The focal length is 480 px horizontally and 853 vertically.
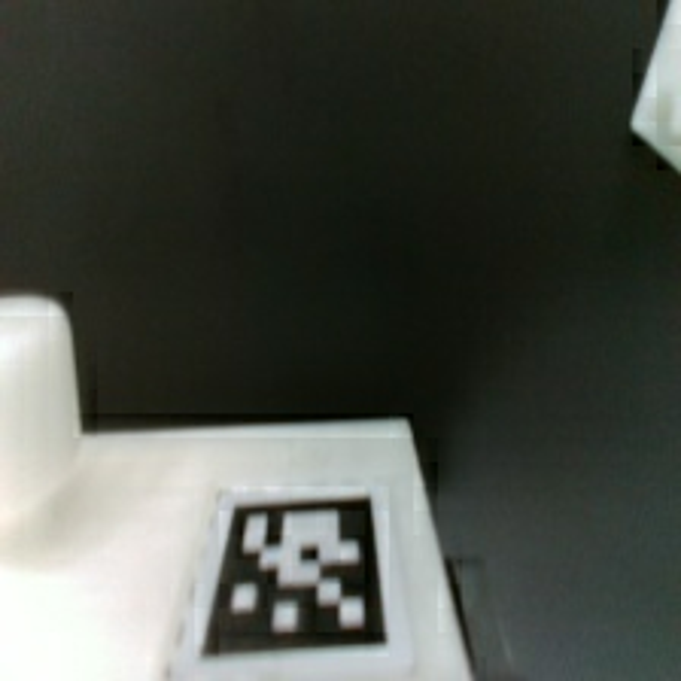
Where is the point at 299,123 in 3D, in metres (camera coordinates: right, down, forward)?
(-0.008, -0.021, 0.086)

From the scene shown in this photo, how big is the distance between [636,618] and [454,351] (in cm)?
5.6

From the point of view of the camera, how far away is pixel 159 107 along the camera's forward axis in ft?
0.28

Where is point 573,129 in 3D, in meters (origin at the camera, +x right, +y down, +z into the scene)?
(0.042, -0.021, 0.089)

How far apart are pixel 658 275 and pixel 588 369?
0.02 meters

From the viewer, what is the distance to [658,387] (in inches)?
3.87

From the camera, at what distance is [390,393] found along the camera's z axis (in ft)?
0.31

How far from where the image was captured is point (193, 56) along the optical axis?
0.272 ft

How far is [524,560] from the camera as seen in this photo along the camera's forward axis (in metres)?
0.10

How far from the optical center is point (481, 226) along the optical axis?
0.09m

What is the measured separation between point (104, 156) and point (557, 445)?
0.09 m

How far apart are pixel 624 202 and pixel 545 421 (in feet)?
0.09

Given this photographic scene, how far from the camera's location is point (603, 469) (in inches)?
3.95

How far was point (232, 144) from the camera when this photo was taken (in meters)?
0.09

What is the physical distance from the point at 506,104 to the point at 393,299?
1.11 inches

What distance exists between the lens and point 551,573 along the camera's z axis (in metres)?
0.10

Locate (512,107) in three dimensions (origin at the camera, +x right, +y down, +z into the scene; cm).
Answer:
(3.0, -2.3, 8.7)

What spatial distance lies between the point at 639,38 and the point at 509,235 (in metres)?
0.03
